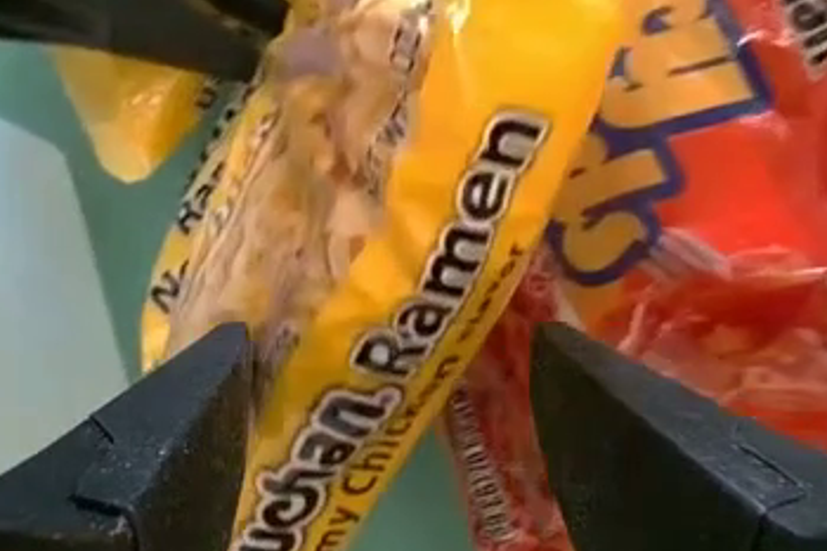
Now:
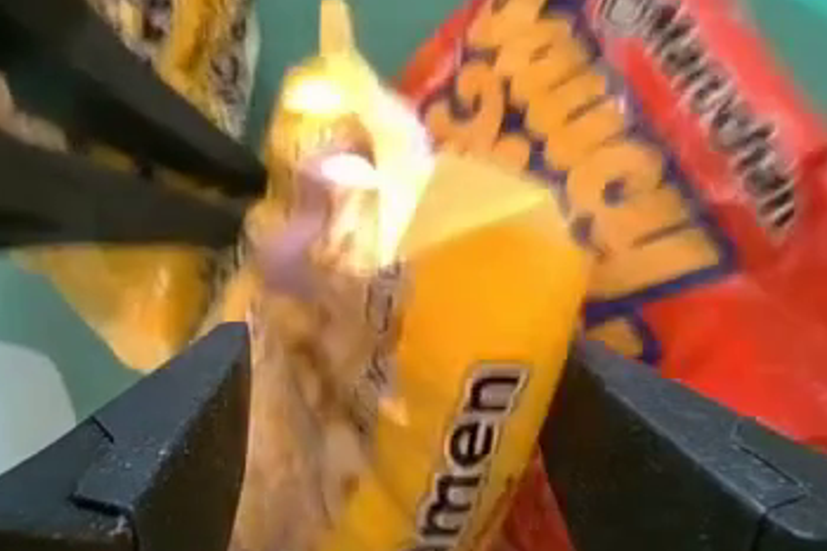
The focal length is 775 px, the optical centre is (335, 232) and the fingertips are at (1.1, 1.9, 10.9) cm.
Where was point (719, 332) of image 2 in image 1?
[745, 162]
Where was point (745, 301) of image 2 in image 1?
[774, 133]
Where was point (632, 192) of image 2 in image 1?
[671, 23]
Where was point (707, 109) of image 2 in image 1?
out of view
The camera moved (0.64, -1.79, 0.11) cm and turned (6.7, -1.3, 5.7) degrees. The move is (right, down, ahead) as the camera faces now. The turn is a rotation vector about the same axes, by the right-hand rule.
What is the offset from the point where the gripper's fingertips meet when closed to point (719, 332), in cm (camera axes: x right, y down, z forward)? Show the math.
Same point in image 1: (745, 162)
Lens distortion: small
Corrected for the turn = (745, 162) rotated by (-6.7, 1.3, -5.7) degrees = (760, 211)
Shift in y = 211 - 332 = -121 px
Pixels from centre = 211 - 232 = -21 px
Depth = (focal length * move down - pixels from centre * move ahead) / shift = (775 * (-1.79) - (-21) * 0.11) / (-121) = (-1387.25 - (-2.31)) / (-121) = -1384.94 / (-121) = 11.4 cm
Right of the camera = (x - centre x) * depth / focal length = (719 - 335) * 11.4 / 775 = 5.6 cm
Down from the camera = (y - centre y) * depth / focal length = (332 - 232) * 11.4 / 775 = 1.5 cm
Offset = (right, down, depth) - fingertips = (5.6, 1.5, 11.4) - (1.1, 1.9, 10.9) = (4.5, -0.4, 0.5) cm
Would closing now pinch that exact spot? maybe
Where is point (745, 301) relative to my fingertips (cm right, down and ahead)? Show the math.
Same point in image 1: (774, 133)
Lens distortion: small
Corrected for the turn = (774, 133) rotated by (-6.7, 1.3, -5.7) degrees = (785, 179)
Shift in y = 179 - 301 = -122 px
Pixels from centre = 179 - 232 = -53 px
Depth = (focal length * move down - pixels from centre * move ahead) / shift = (775 * (-1.79) - (-53) * 0.11) / (-122) = (-1387.25 - (-5.83)) / (-122) = -1381.42 / (-122) = 11.3 cm
Right of the camera = (x - centre x) * depth / focal length = (745 - 335) * 11.3 / 775 = 6.0 cm
Down from the camera = (y - centre y) * depth / focal length = (301 - 232) * 11.3 / 775 = 1.0 cm
Offset = (right, down, depth) - fingertips = (6.0, 1.0, 11.3) - (1.1, 1.9, 10.9) = (4.9, -0.9, 0.4) cm
Would closing now pinch that exact spot? maybe
